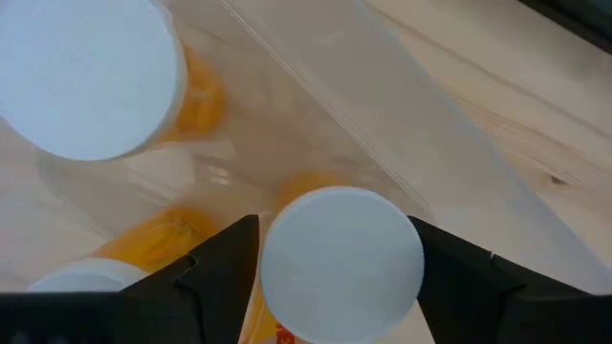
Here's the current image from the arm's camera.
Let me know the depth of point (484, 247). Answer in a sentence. Measured from the camera, point (484, 247) is 6.3 inches away.
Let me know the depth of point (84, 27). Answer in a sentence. Measured from the camera, point (84, 27) is 2.8 inches away.
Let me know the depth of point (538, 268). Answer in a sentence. Measured from the camera, point (538, 268) is 6.4 inches away.
